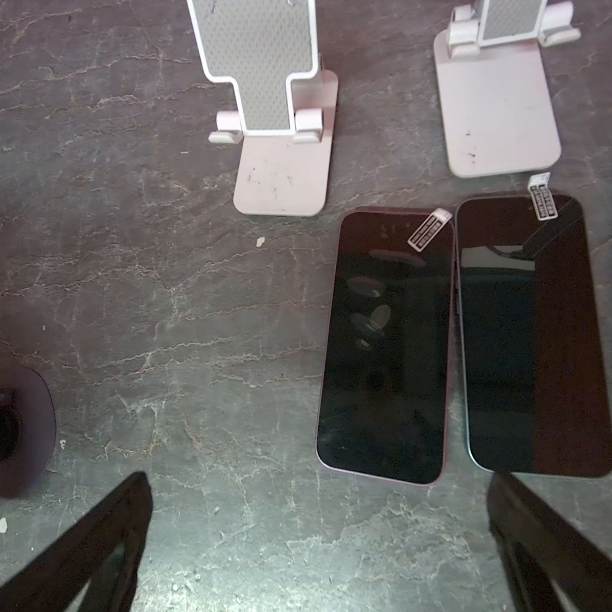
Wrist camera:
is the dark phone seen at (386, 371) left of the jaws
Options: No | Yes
No
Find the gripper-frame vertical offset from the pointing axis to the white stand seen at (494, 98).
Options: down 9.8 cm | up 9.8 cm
up 9.8 cm
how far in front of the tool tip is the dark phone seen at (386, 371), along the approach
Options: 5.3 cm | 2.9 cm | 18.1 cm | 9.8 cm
9.8 cm
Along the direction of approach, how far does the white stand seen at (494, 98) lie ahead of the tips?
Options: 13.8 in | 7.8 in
7.8 in
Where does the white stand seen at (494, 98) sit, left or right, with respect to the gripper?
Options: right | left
right
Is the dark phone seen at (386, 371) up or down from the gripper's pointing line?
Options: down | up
down
